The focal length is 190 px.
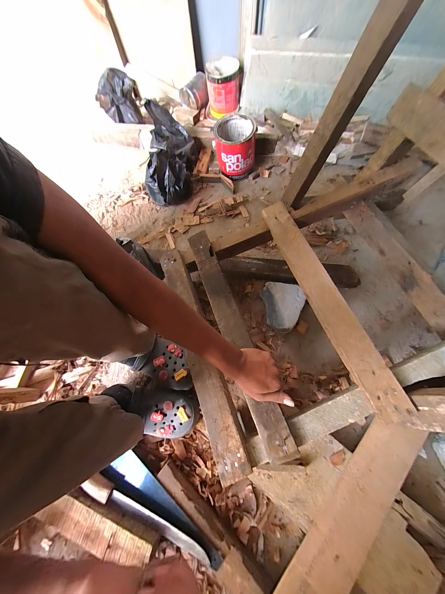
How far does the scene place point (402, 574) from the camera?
37.1 centimetres

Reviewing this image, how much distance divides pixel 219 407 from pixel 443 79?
753 millimetres

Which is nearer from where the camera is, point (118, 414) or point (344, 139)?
point (118, 414)

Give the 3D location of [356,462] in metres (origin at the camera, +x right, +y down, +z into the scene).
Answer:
(0.297, 0.367, 0.430)

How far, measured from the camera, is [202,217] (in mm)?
760

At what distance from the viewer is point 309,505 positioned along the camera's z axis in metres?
0.411

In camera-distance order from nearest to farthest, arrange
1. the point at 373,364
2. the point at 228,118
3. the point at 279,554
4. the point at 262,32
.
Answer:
1. the point at 373,364
2. the point at 279,554
3. the point at 228,118
4. the point at 262,32

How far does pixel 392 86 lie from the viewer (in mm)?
819

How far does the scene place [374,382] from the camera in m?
0.352

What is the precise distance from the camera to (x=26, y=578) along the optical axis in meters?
0.159

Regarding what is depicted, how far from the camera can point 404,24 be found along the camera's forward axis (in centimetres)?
27.0

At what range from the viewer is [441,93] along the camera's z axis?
1.207 feet

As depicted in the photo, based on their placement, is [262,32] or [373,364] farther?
[262,32]

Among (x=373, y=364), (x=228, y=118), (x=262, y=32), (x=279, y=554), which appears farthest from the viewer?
(x=262, y=32)

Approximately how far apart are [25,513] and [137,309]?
21.5 cm

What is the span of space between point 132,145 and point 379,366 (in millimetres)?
1234

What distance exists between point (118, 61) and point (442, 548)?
2051 millimetres

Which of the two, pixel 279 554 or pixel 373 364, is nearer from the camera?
pixel 373 364

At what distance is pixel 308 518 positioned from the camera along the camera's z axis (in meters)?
0.404

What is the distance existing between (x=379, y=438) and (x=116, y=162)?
1403 mm

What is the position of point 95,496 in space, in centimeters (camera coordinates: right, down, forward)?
(-27.2, 42.6, 41.4)

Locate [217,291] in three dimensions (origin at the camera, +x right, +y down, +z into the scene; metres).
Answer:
(-0.013, -0.015, 0.490)

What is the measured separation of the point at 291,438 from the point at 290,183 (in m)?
0.573
